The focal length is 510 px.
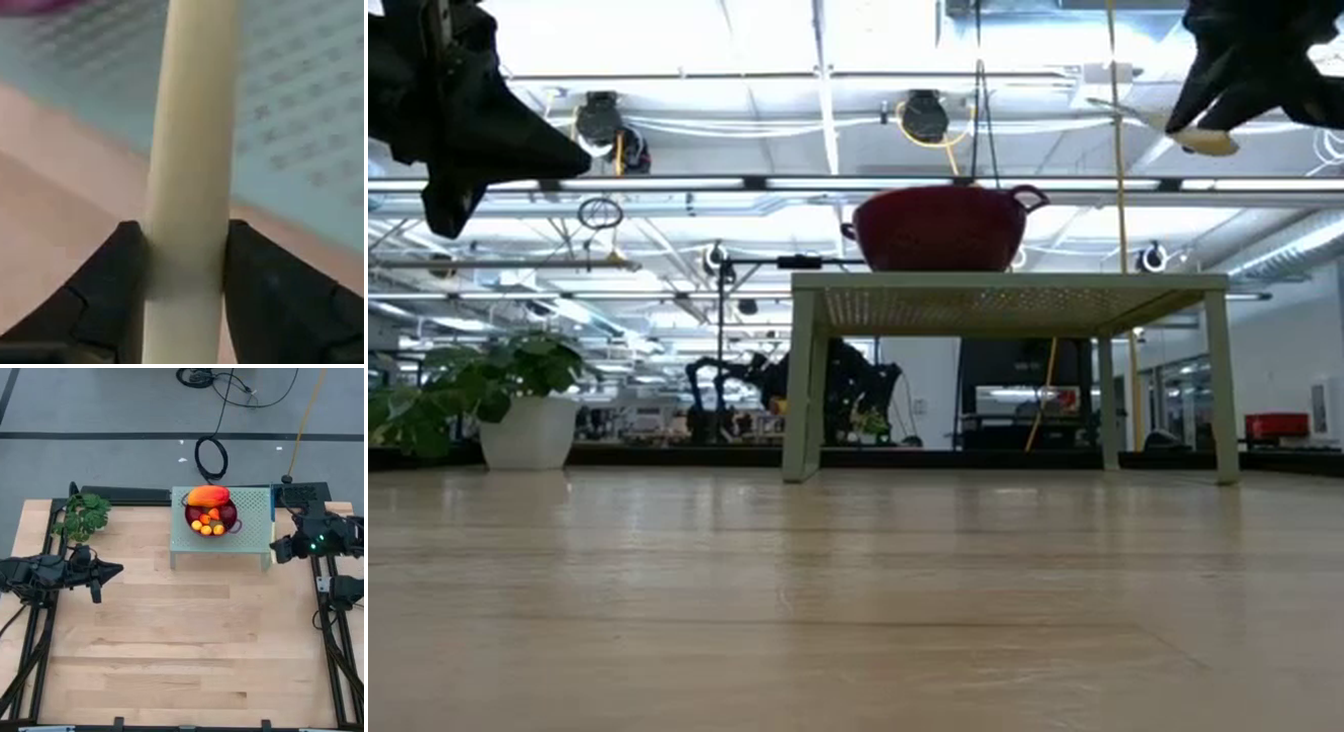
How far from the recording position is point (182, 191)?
3.75 inches

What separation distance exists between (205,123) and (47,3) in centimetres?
14.6

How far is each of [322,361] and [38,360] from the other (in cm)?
3.9

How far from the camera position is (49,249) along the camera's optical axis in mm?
414

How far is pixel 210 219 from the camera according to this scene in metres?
0.097

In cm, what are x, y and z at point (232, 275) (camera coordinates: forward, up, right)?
(9.4, -1.7, 0.9)

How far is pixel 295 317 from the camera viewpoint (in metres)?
0.068

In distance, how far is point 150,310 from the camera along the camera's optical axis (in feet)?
0.318

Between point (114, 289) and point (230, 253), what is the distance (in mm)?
29

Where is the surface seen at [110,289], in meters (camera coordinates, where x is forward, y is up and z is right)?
(0.073, -0.015, -0.011)

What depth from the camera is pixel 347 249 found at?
33.4 cm

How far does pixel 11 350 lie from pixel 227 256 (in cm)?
6.6

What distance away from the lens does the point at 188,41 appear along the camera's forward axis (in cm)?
9.8

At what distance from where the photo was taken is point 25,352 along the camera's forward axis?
0.115 feet

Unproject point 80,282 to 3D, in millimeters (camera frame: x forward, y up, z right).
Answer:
(75, -15, -15)

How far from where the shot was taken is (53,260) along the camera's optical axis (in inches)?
16.11

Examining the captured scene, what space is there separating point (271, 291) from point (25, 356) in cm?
4.8

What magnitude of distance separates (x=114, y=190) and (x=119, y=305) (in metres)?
0.339
